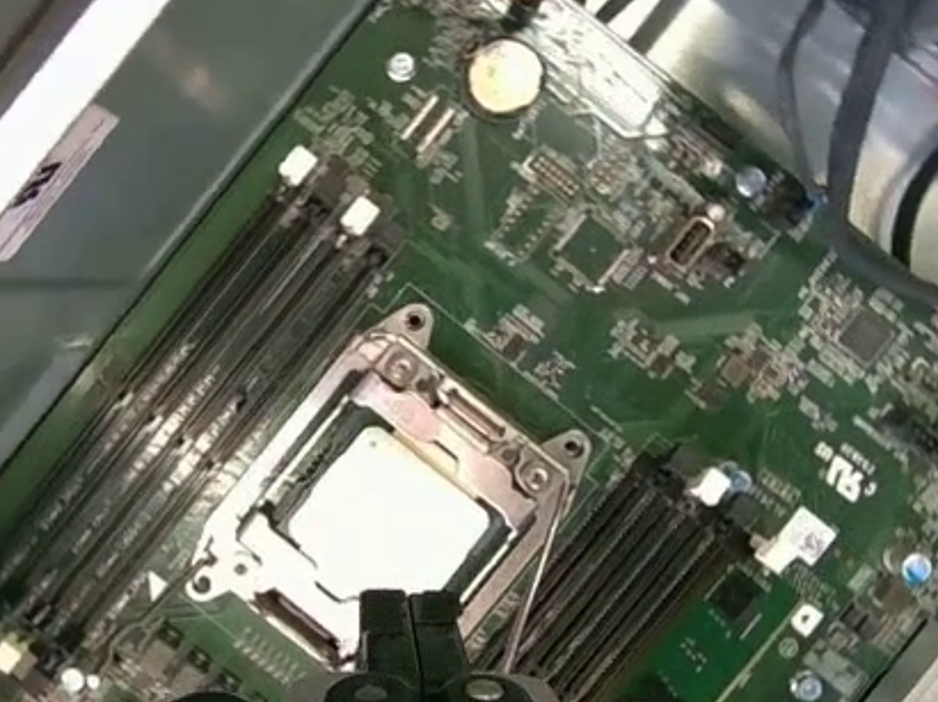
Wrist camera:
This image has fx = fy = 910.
How far away from the viewer does the pale silver cpu at (383, 513) sit?
A: 5 in
B: 10 in
B
how wide is the pale silver cpu at (383, 513), more than 1 in?
A: No
B: Yes
B
Tell me the distance between the camera and the cpu cover at (495, 451).
A: 30 in
B: 10 in
C: 14 in
D: 21 in
B
